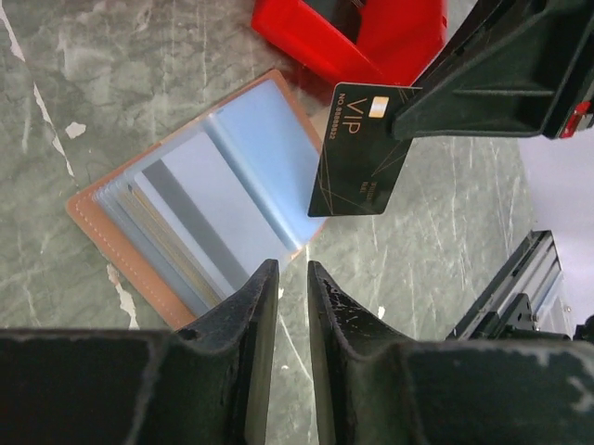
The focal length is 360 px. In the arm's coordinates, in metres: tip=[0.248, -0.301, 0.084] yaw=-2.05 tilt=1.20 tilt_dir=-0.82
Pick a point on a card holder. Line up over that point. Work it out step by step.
Card holder: at (264, 139)
Spot straight below the gripper: (214, 278)
Offset right in the picture ~ 0.021 m
Offset up in the picture ~ 0.084 m
Picture right, in the arm's axes = (cos(yaw), sin(yaw)) = (cos(-2.05), sin(-2.05)) = (-0.461, -0.887)
Picture up, in the arm's axes = (-sin(yaw), cos(yaw)) = (0.887, -0.461)
Move = offset right * picture right + offset up * picture up = 0.021 * (-0.461, -0.887) + 0.084 * (0.887, -0.461) = (0.065, -0.057) m
Target = tip + move = (0.248, -0.301) + (0.065, -0.057) = (0.313, -0.358) m
Distance to move = sqrt(0.065**2 + (-0.057)**2) = 0.086 m
Lined up to begin with (within 0.02 m)? 0.086 >= 0.02, so no
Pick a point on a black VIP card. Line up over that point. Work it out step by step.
Black VIP card: at (362, 161)
Spot straight below the gripper: (214, 278)
Offset right in the picture ~ 0.059 m
Offset up in the picture ~ 0.067 m
Picture right, in the arm's axes = (cos(yaw), sin(yaw)) = (cos(-2.05), sin(-2.05)) = (-0.461, -0.887)
Picture up, in the arm's axes = (-sin(yaw), cos(yaw)) = (0.887, -0.461)
Move = offset right * picture right + offset up * picture up = 0.059 * (-0.461, -0.887) + 0.067 * (0.887, -0.461) = (0.032, -0.083) m
Target = tip + move = (0.248, -0.301) + (0.032, -0.083) = (0.280, -0.384) m
Distance to move = sqrt(0.032**2 + (-0.083)**2) = 0.089 m
Lined up to begin with (within 0.02 m)? 0.089 >= 0.02, so no
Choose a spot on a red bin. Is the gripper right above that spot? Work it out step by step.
Red bin: at (401, 37)
Spot straight below the gripper: (214, 278)
Offset right in the picture ~ 0.114 m
Offset up in the picture ~ 0.181 m
Picture right, in the arm's axes = (cos(yaw), sin(yaw)) = (cos(-2.05), sin(-2.05)) = (-0.461, -0.887)
Picture up, in the arm's axes = (-sin(yaw), cos(yaw)) = (0.887, -0.461)
Move = offset right * picture right + offset up * picture up = 0.114 * (-0.461, -0.887) + 0.181 * (0.887, -0.461) = (0.108, -0.185) m
Target = tip + move = (0.248, -0.301) + (0.108, -0.185) = (0.356, -0.486) m
Distance to move = sqrt(0.108**2 + (-0.185)**2) = 0.214 m
Lined up (within 0.02 m)? 0.214 >= 0.02, so no
